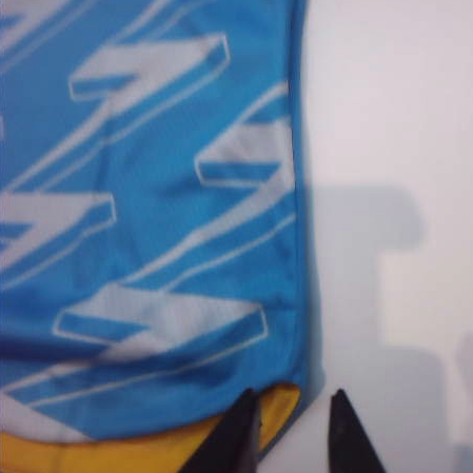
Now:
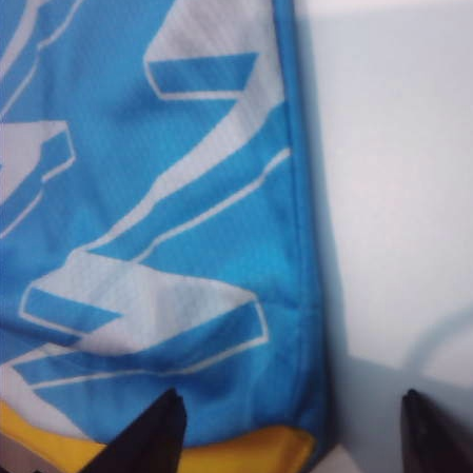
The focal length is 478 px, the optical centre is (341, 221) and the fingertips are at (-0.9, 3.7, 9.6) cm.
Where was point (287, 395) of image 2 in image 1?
[285, 365]
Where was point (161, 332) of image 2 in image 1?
[184, 336]
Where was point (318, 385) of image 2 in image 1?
[304, 357]
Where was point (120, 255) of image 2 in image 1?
[148, 285]
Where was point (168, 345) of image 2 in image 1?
[190, 345]
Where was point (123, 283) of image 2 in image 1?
[152, 305]
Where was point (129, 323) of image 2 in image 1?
[155, 333]
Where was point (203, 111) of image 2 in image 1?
[233, 193]
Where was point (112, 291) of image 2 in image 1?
[142, 310]
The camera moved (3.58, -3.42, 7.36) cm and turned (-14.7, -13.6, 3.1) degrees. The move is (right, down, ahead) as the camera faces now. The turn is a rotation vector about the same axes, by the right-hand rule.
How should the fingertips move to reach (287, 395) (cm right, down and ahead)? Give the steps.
Same point in image 1: (285, 365)
Lens distortion: small
With the camera's turn undone = (285, 365) rotated by (14.7, 13.6, -3.1) degrees = (404, 238)
Parallax in y = 238 − 395 = -157 px
Pixels from centre = 238 − 221 = 17 px
Depth = (focal length × move down − pixels from centre × move ahead) / parallax = (478 × (-3.42) − 17 × 7.36) / (-157) = (-1634.76 − 125.12) / (-157) = -1759.88 / (-157) = 11.2 cm
Right of the camera = (x − centre x) × depth / focal length = (287 − 341) × 11.2 / 478 = -1.3 cm
Down from the camera = (y − centre y) × depth / focal length = (395 − 221) × 11.2 / 478 = 4.1 cm
Offset = (right, down, depth) − fingertips = (-1.3, 4.1, 11.2) − (-0.9, 3.7, 9.6) = (-0.4, 0.4, 1.6) cm
Would closing now pinch that exact spot? maybe
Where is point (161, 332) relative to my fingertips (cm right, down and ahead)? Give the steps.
Same point in image 1: (184, 336)
Lens distortion: small
With the camera's turn undone = (184, 336) rotated by (14.7, 13.6, -3.1) degrees = (308, 213)
Parallax in x = 308 − 161 = 147 px
Pixels from centre = 308 − 341 = -33 px
Depth = (focal length × move right − pixels from centre × move ahead) / parallax = (478 × 3.58 − (-33) × 7.36) / 147 = (1711.24 − (-242.88)) / 147 = 1954.12 / 147 = 13.3 cm
Right of the camera = (x − centre x) × depth / focal length = (161 − 341) × 13.3 / 478 = -5.0 cm
Down from the camera = (y − centre y) × depth / focal length = (332 − 221) × 13.3 / 478 = 3.1 cm
Offset = (right, down, depth) − fingertips = (-5.0, 3.1, 13.3) − (-0.9, 3.7, 9.6) = (-4.1, -0.6, 3.7) cm
Would closing now pinch that exact spot? no
